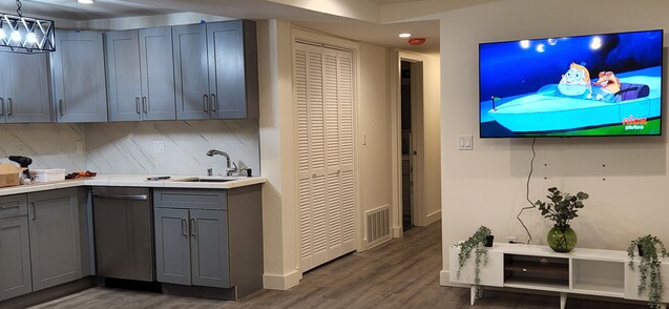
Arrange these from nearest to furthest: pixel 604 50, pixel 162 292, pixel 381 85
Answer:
pixel 604 50 → pixel 162 292 → pixel 381 85

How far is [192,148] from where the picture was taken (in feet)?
19.4

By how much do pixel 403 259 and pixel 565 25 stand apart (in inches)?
107

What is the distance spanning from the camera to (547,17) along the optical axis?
15.9 feet

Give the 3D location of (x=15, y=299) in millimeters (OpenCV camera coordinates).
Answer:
(-2395, 1086, 4981)

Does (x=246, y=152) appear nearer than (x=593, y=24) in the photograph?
No

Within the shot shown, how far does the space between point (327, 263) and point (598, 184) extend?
2.63 metres

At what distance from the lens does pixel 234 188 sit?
5059 mm

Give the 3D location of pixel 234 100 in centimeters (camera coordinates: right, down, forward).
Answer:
(-79, -43, 528)

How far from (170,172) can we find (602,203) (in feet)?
12.0

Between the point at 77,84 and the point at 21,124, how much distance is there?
2.03 ft

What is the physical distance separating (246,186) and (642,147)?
2.94 metres

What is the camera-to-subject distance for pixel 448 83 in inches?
206

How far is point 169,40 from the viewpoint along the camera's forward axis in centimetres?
550

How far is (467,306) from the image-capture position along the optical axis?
4.73 meters

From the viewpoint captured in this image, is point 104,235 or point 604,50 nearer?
point 604,50

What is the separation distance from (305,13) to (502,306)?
103 inches

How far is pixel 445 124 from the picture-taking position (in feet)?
17.3

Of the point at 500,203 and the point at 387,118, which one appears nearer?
the point at 500,203

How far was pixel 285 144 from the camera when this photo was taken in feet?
17.8

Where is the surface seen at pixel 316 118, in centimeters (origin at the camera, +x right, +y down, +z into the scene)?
(-16, -33, 602)

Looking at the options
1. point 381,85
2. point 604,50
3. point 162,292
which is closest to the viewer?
point 604,50

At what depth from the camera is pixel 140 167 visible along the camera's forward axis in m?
6.13
